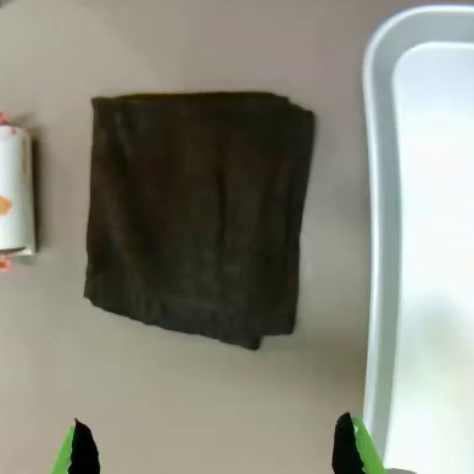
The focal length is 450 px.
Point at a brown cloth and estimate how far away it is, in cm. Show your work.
Pixel: (201, 174)
Edge pixels: (194, 333), (204, 94)
Apparent size = √((204 − 194)² + (333 − 94)²) = 239 px
True size ≈ 16.7 cm
Distance from the camera = focal length × true size / apparent size = 450 × 16.7 / 239 = 31.4 cm
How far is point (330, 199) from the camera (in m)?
0.266
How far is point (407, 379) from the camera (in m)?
0.257
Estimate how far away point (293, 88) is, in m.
0.263
